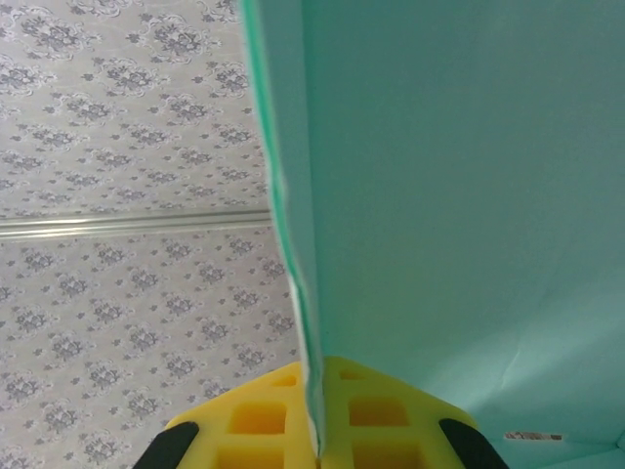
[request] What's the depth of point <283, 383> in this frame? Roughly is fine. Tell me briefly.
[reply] From where the picture was taken, point <283, 383> is about 3 inches away.
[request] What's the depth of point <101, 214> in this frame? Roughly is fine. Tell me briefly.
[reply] From where the picture was taken, point <101, 214> is about 30 inches away.
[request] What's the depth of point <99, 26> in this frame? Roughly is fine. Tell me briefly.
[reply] From where the picture was taken, point <99, 26> is about 16 inches away.
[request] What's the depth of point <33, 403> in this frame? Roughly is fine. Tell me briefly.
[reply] From where the picture was taken, point <33, 403> is about 25 inches away.
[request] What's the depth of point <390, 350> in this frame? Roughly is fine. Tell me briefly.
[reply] From where the picture was taken, point <390, 350> is about 6 inches away.
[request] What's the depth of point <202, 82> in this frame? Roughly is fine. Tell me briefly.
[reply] From where the picture was taken, point <202, 82> is about 20 inches away.
